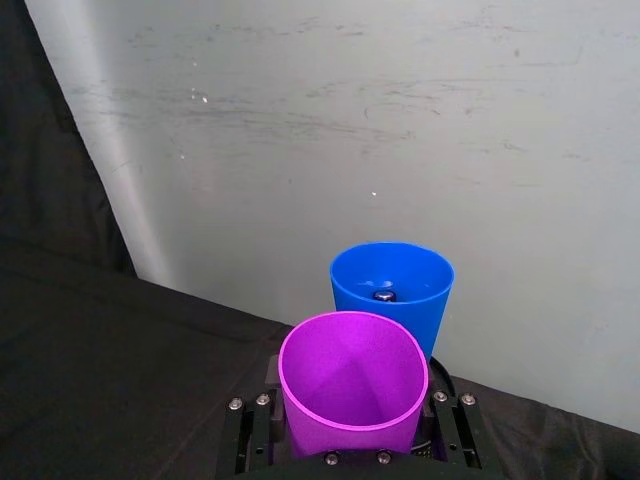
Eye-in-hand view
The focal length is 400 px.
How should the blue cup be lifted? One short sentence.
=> Grip it gently by the sides and keep it upright so what's inside doesn't fall out.
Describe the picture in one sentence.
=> A purple cup sits in front of a blue cup near black gripper hardware, with a scuffed grey surface and dark fabric around them.
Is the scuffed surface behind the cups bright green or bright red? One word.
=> Grey
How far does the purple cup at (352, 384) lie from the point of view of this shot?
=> 15.2 cm
